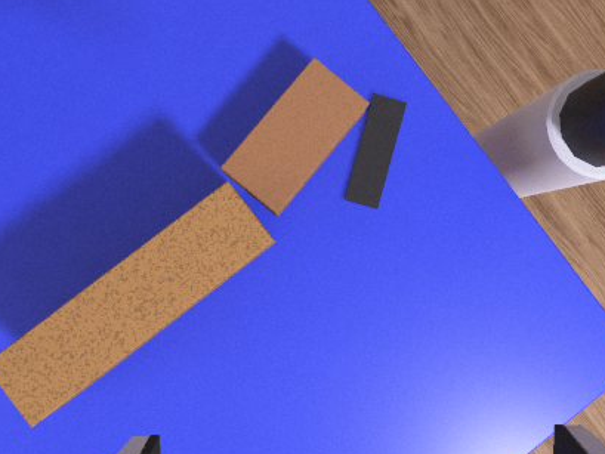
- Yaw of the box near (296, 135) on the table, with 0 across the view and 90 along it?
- 50 degrees
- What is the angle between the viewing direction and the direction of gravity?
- 2 degrees
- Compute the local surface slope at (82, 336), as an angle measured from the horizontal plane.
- 0 degrees
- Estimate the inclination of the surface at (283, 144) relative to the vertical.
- 90 degrees
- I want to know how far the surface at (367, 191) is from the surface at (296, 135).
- 3.2 inches
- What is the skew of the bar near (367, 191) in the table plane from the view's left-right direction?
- 74 degrees
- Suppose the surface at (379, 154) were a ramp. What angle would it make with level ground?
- 0 degrees
